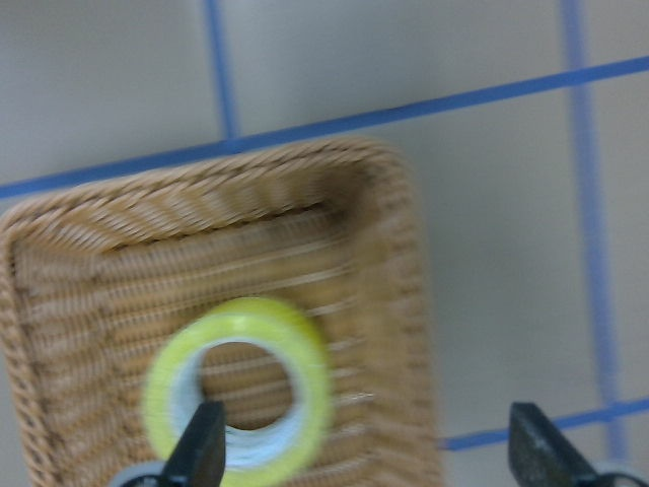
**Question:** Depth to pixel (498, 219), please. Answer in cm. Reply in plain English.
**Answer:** In camera coordinates, pixel (498, 219) has a depth of 33.6 centimeters.

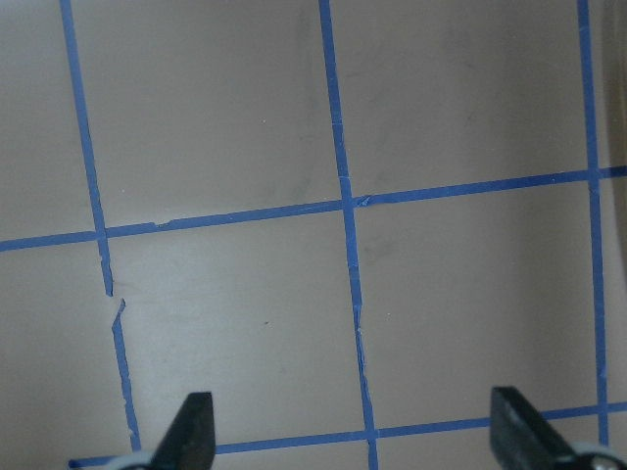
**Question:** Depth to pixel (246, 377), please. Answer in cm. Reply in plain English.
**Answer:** In camera coordinates, pixel (246, 377) has a depth of 46.3 centimeters.

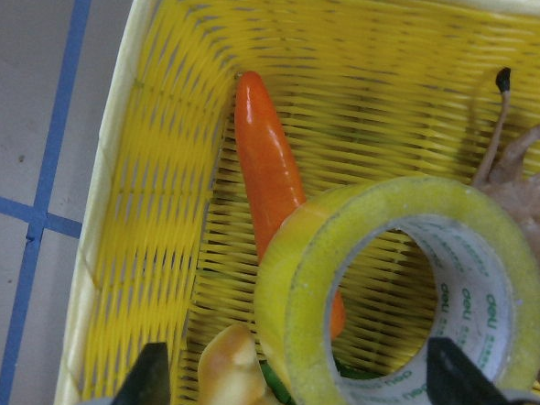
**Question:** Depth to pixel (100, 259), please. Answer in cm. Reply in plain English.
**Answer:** In camera coordinates, pixel (100, 259) has a depth of 18.6 centimeters.

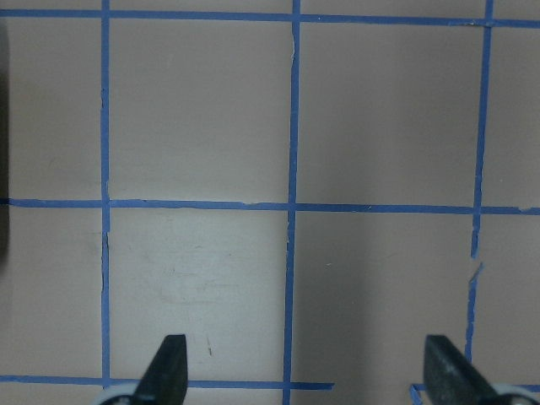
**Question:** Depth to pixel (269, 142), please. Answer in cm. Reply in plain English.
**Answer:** In camera coordinates, pixel (269, 142) has a depth of 49.9 centimeters.

